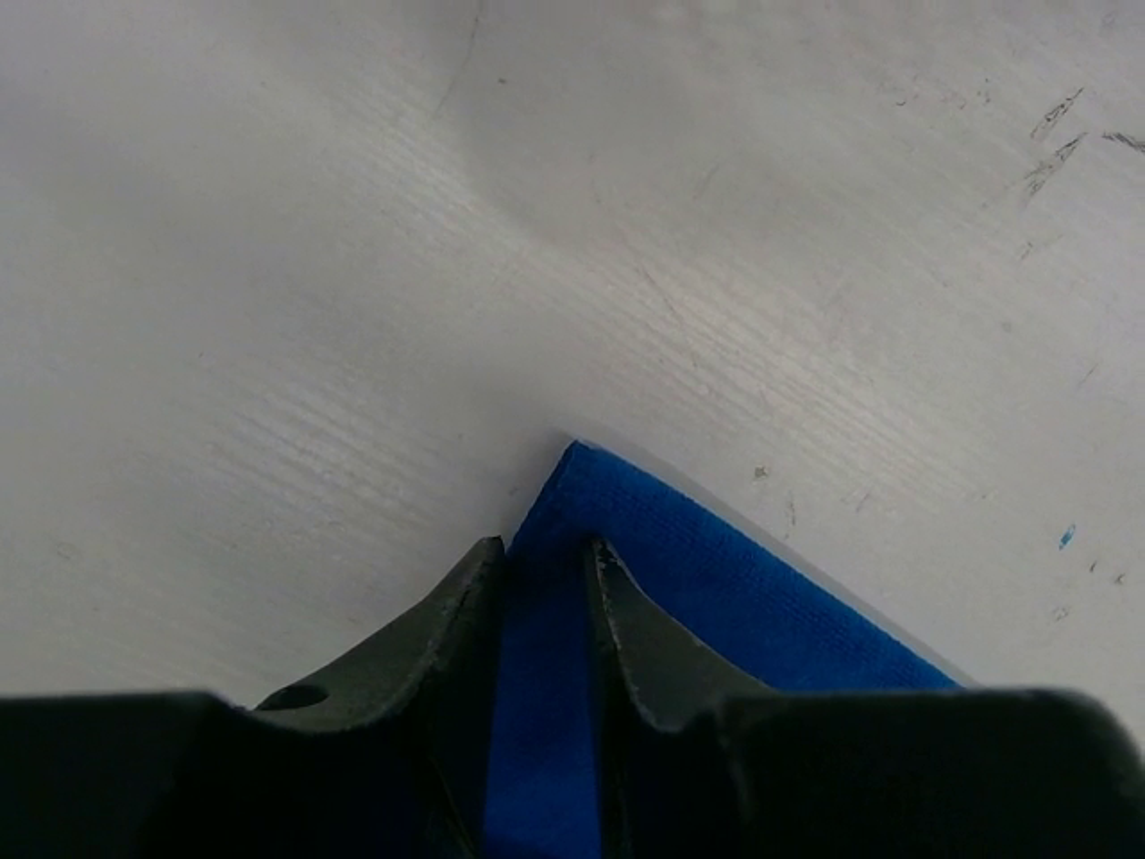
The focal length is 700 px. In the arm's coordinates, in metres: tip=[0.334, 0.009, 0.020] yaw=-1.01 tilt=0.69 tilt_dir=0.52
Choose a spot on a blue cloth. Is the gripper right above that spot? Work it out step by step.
Blue cloth: pixel (773, 621)
Spot straight below the gripper: (545, 540)
Error right in the image ≈ 0.052 m
Error up in the image ≈ -0.020 m
Image right, in the arm's axes = (cos(yaw), sin(yaw)) = (cos(-1.01), sin(-1.01)) = (0.532, -0.847)
Image up, in the arm's axes = (-sin(yaw), cos(yaw)) = (0.847, 0.532)
Move = error right · image right + error up · image up = 0.052 · (0.532, -0.847) + (-0.020) · (0.847, 0.532) = (0.011, -0.055) m
Goal = tip + move = (0.334, 0.009) + (0.011, -0.055) = (0.345, -0.046) m
Length of the move = √(0.011² + (-0.055)²) = 0.056 m
Lined up (within 0.02 m)? 0.056 ≥ 0.02, so no
